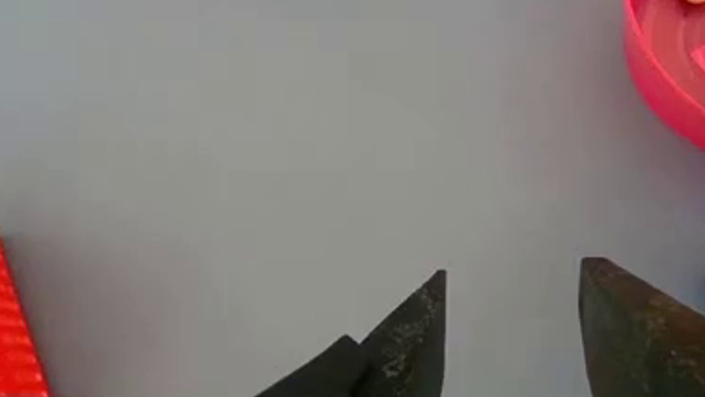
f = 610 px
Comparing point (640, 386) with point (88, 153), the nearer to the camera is point (640, 386).
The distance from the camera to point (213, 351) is 23.1 centimetres.
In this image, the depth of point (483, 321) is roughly 21.4 centimetres.
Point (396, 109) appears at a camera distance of 23.9 centimetres.
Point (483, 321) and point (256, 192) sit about 10.0 centimetres from each other.
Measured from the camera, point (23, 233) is 25.8 centimetres away.
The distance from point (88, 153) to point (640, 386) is 24.0 centimetres.
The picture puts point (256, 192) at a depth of 24.2 centimetres.
